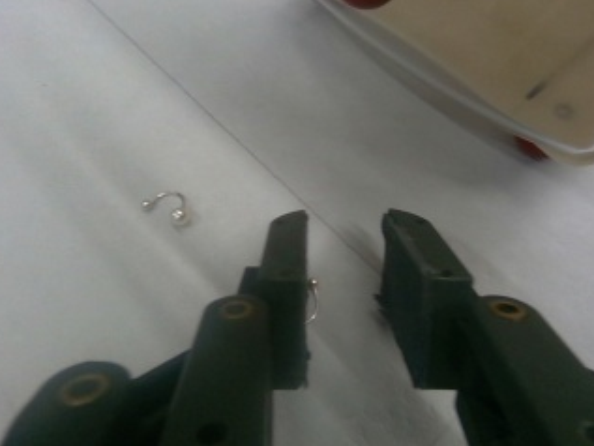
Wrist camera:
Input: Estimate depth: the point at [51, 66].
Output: Around 15.7 cm.
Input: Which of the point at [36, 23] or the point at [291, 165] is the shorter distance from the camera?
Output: Should be the point at [291, 165].
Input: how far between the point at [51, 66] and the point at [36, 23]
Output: The distance is about 2.7 cm.
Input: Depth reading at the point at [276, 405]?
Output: That's 10.0 cm.
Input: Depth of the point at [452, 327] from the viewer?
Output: Looks like 6.9 cm.
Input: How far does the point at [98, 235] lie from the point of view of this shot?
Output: About 12.5 cm from the camera.
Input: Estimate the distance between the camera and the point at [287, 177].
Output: Its depth is about 12.8 cm.
